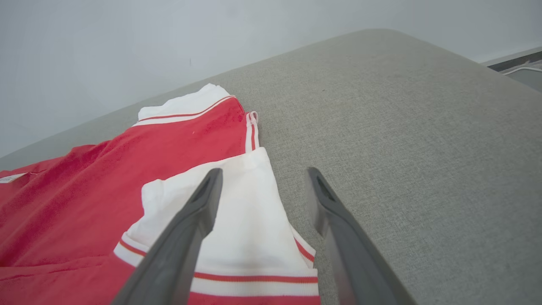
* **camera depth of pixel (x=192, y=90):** 36.9 cm.
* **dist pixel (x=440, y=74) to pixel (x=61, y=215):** 44.9 cm.
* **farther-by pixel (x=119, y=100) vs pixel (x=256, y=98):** 28.6 cm.
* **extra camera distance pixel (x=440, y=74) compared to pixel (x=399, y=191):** 8.5 cm.
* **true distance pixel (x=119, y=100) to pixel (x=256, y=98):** 50.1 cm.
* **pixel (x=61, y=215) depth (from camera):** 20.0 cm.
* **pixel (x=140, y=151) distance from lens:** 24.5 cm.
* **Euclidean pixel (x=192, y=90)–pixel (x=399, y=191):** 34.5 cm.
